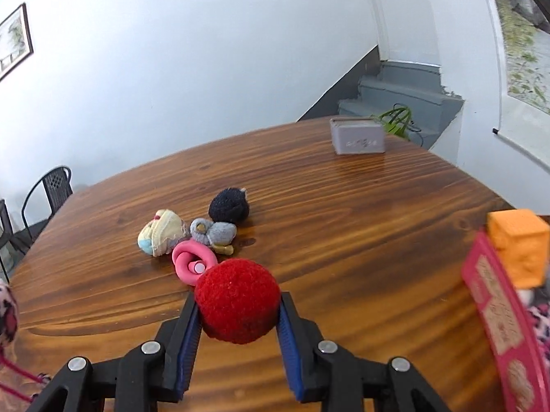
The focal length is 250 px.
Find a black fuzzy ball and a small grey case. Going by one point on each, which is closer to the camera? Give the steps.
Black fuzzy ball: at (230, 206), depth ~ 32.0 cm
Small grey case: at (353, 134), depth ~ 42.9 cm
Depths: 32.0 < 42.9
Answer: black fuzzy ball
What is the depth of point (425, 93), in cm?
95.5
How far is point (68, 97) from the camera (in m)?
1.465
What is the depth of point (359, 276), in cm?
22.6
